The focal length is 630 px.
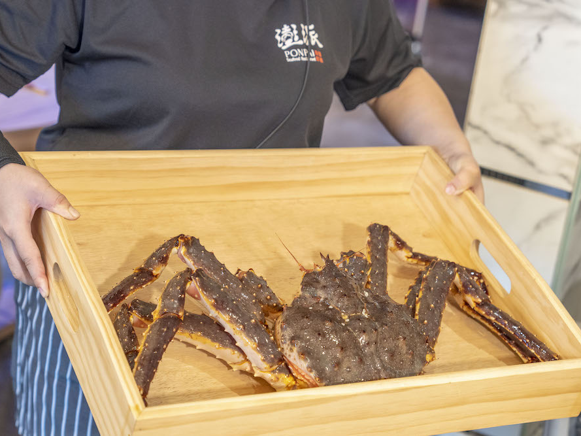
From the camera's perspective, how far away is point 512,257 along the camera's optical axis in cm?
110

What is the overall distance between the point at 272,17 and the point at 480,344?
2.35 feet

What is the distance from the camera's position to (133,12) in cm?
110

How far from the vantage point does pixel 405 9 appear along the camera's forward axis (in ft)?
14.9

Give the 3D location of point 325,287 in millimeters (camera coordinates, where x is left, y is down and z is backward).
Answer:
(-57, 113, -1017)

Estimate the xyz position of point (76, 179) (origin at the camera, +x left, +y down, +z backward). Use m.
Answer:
(0.37, -0.07, -1.09)

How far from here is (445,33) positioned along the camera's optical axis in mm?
3244

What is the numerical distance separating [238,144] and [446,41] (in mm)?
2334

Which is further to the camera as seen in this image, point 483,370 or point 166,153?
point 166,153

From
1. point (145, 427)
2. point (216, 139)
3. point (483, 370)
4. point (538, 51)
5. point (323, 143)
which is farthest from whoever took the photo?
point (323, 143)

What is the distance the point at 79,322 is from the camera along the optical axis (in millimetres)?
823

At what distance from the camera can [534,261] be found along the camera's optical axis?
192 centimetres

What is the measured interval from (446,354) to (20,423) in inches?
33.5

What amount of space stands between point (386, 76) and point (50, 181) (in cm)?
84

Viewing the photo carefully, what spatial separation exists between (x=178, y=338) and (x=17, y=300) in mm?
510

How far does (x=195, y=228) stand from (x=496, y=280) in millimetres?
564

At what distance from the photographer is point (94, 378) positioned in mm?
792

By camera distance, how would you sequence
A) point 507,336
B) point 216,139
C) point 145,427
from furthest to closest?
point 216,139
point 507,336
point 145,427

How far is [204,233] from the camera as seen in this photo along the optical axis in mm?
1132

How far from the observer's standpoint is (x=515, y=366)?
847 millimetres

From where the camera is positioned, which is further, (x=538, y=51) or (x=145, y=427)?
(x=538, y=51)

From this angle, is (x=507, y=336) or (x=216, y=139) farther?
(x=216, y=139)

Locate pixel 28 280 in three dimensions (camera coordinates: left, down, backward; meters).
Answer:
(0.40, 0.09, -0.95)
